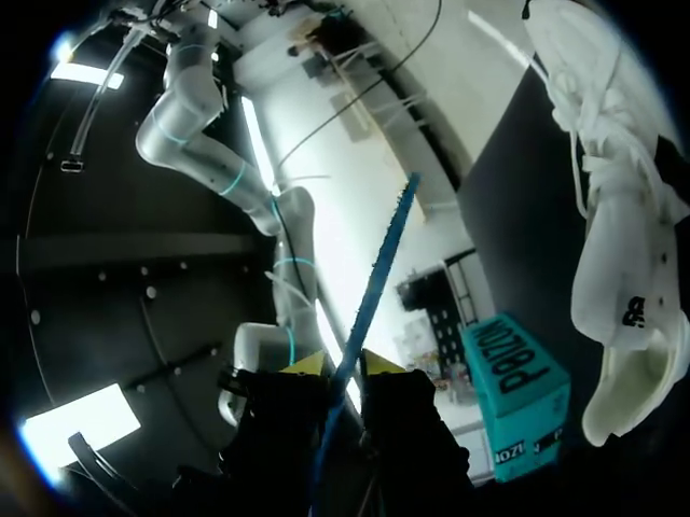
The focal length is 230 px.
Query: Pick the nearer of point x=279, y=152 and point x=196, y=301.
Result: point x=196, y=301
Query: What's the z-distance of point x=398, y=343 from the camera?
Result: 10.0 feet
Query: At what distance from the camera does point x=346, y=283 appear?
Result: 10.7 feet
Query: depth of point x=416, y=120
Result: 8.8 feet
